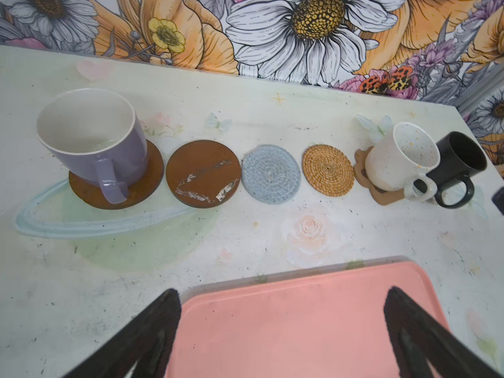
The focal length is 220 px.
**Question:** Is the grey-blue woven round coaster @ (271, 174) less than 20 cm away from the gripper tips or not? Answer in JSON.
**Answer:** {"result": false}

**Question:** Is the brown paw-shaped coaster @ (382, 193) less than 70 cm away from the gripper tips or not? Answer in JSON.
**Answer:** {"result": true}

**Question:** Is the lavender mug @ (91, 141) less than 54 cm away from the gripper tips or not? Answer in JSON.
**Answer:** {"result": true}

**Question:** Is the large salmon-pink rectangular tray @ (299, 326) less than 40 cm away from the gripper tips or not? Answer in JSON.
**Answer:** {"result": true}

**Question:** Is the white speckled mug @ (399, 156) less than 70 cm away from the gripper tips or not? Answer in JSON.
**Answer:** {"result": true}

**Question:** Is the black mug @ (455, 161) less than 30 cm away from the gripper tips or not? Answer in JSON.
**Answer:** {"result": false}

